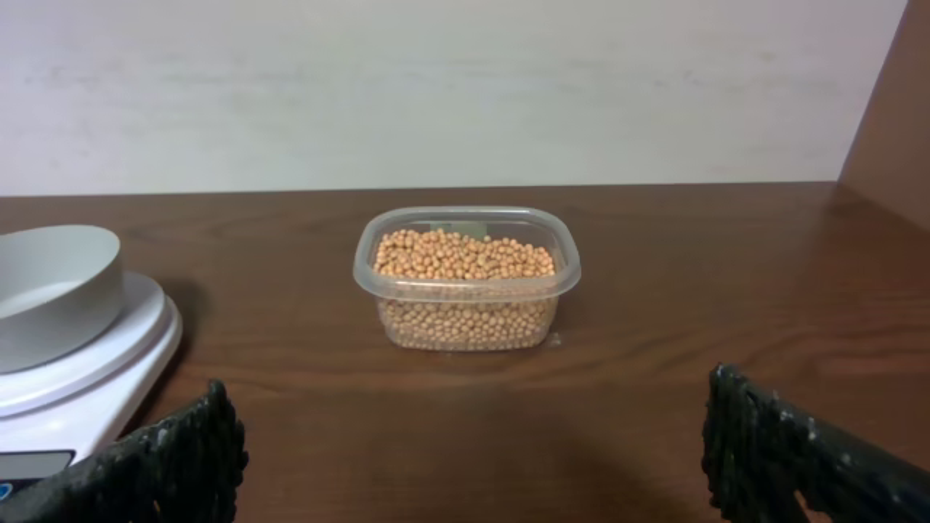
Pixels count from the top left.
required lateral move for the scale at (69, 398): left
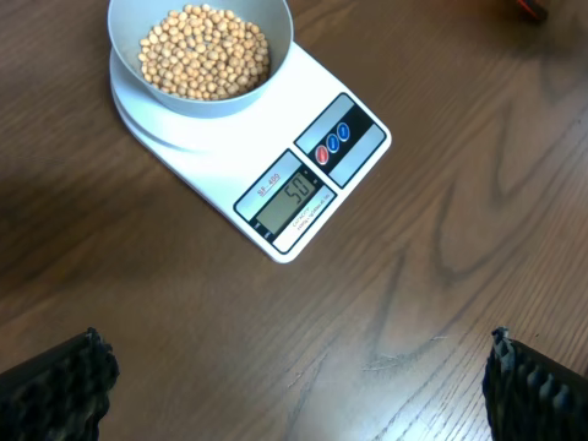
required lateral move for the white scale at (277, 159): left
